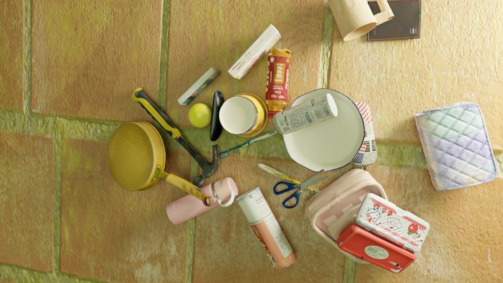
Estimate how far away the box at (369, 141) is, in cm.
90.4
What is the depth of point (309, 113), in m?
0.831
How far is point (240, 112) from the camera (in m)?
0.863
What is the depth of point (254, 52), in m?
0.902
